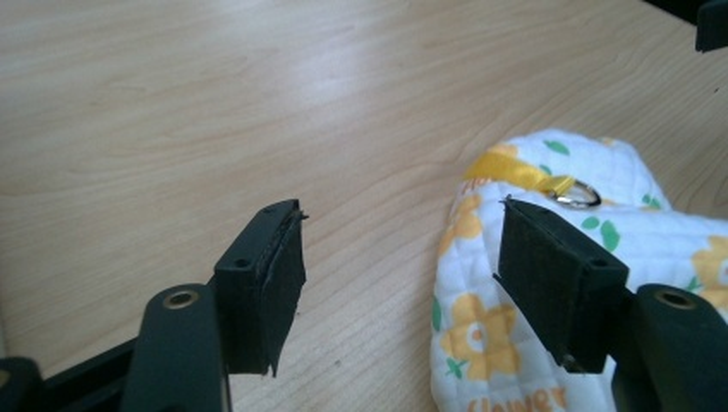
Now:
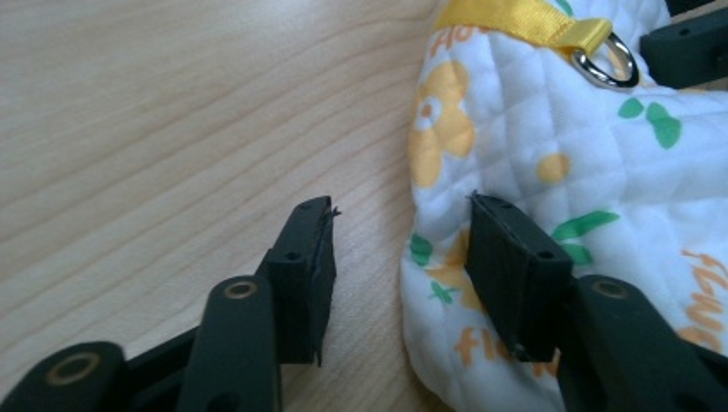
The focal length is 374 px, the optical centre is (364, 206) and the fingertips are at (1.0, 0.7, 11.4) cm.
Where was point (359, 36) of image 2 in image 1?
[408, 175]
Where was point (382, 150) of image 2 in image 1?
[422, 260]
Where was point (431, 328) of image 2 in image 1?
[449, 400]
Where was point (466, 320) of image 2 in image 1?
[473, 393]
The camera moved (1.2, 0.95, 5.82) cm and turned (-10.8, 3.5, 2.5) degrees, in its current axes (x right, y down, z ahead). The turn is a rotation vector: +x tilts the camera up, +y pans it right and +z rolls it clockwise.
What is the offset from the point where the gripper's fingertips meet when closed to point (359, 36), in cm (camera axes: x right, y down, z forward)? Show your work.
Same point in image 1: (408, 175)
Lens distortion: small
With the camera's turn undone = (408, 175) rotated by (10.8, -3.5, -2.5) degrees = (383, 101)
Parallax in y = 101 − 36 = 65 px
Pixels from centre = 101 − 206 = -105 px
Depth = (focal length × move down − pixels from centre × move ahead) ÷ parallax = (374 × 0.95 − (-105) × 5.82) ÷ 65 = (355.3 − (-611.1)) ÷ 65 = 966.4 ÷ 65 = 14.9 cm
Right of the camera = (x − centre x) × depth ÷ focal length = (359 − 364) × 14.9 ÷ 374 = -0.2 cm
Down from the camera = (y − centre y) × depth ÷ focal length = (36 − 206) × 14.9 ÷ 374 = -6.8 cm
From the fingertips = (right, down, depth) − fingertips = (-0.2, -6.8, 14.9) − (1.0, 0.7, 11.4) = (-1.2, -7.5, 3.5) cm
Between the fingers? no
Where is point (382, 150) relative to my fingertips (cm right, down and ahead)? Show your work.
Same point in image 1: (422, 260)
Lens distortion: small
With the camera's turn undone = (422, 260) rotated by (10.8, -3.5, -2.5) degrees = (399, 187)
Parallax in y = 187 − 150 = 37 px
Pixels from centre = 187 − 206 = -19 px
Depth = (focal length × move down − pixels from centre × move ahead) ÷ parallax = (374 × 0.95 − (-19) × 5.82) ÷ 37 = (355.3 − (-110.58)) ÷ 37 = 465.88 ÷ 37 = 12.6 cm
Right of the camera = (x − centre x) × depth ÷ focal length = (382 − 364) × 12.6 ÷ 374 = 0.6 cm
Down from the camera = (y − centre y) × depth ÷ focal length = (150 − 206) × 12.6 ÷ 374 = -1.9 cm
From the fingertips = (right, down, depth) − fingertips = (0.6, -1.9, 12.6) − (1.0, 0.7, 11.4) = (-0.4, -2.6, 1.2) cm
Between the fingers? no
